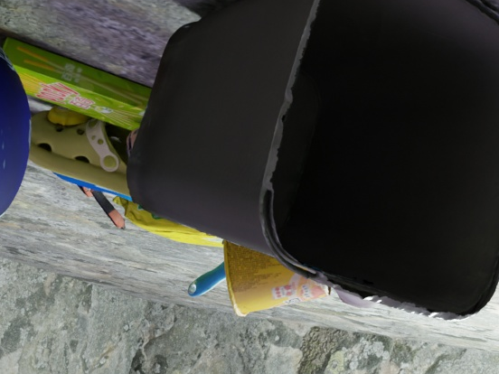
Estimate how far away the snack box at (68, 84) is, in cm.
81.3
